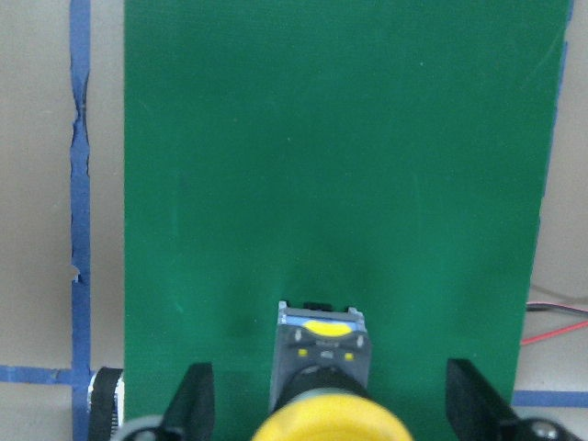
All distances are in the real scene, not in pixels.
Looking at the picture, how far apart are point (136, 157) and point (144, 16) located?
4.7 cm

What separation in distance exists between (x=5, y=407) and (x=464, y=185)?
268mm

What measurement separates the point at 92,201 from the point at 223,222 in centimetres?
10.5

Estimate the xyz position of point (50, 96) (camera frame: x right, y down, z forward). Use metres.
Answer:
(-0.124, -0.062, 0.214)

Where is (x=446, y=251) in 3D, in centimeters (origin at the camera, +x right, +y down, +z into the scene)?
(5.6, 1.2, 16.0)

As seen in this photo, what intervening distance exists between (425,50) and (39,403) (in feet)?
0.870

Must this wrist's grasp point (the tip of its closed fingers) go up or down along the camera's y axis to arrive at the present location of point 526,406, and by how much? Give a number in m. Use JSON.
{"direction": "down", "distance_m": 0.048}

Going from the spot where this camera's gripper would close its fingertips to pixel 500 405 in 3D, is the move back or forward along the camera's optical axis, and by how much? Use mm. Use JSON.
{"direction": "back", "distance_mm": 45}

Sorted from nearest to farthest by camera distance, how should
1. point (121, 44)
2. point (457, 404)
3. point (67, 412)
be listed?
point (457, 404)
point (121, 44)
point (67, 412)

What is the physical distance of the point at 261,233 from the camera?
0.514ft

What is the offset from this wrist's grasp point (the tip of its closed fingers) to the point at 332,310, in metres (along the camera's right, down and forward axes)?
(0.002, -0.024, 0.002)

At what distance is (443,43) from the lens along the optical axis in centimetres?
14.9

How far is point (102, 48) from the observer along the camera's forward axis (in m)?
0.211

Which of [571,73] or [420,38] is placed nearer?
[420,38]

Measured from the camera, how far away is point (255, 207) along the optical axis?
15.5 cm

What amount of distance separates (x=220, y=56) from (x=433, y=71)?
7.4 centimetres

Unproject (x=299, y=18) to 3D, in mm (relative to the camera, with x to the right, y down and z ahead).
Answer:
(1, -69, 145)

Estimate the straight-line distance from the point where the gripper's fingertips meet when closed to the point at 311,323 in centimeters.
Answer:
2.0

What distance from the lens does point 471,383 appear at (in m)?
0.130

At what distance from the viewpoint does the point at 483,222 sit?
159mm

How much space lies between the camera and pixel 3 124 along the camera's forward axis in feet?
0.709

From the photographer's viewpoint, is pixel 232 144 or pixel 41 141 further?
pixel 41 141

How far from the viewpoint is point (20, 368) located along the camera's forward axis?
0.235 metres

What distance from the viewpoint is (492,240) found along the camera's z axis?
16.0cm

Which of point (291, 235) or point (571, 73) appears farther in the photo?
point (571, 73)

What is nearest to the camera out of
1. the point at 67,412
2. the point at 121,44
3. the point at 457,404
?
the point at 457,404

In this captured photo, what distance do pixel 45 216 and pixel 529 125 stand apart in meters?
0.228
